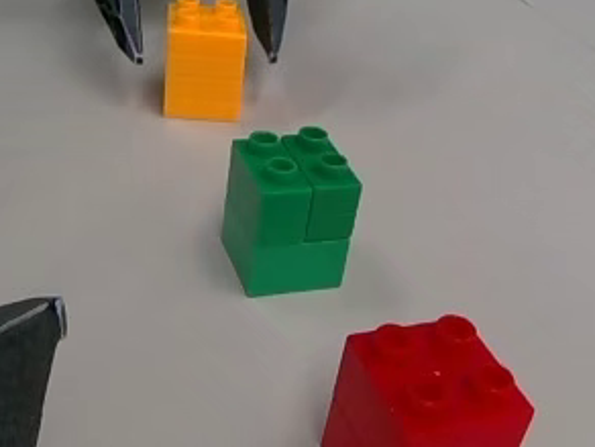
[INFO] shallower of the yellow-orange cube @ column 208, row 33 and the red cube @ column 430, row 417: The red cube.
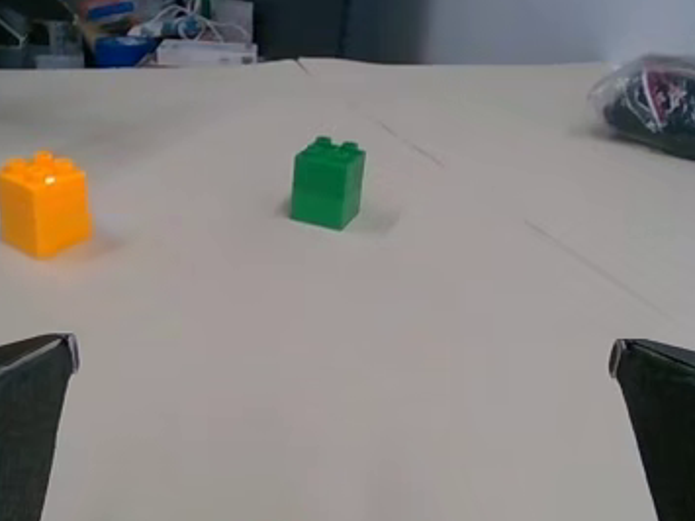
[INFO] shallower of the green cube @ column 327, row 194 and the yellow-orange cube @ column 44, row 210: The yellow-orange cube.
